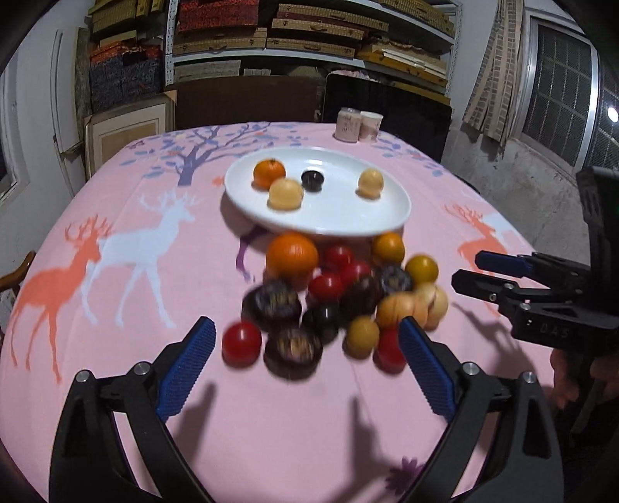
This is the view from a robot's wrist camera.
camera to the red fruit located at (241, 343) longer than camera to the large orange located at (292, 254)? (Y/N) N
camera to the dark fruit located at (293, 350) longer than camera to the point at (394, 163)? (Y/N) N
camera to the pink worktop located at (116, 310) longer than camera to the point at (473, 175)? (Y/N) N
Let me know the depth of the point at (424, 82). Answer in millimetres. ~1210 millimetres
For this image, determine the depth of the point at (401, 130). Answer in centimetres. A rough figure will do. ~135 centimetres
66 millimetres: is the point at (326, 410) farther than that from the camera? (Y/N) Y
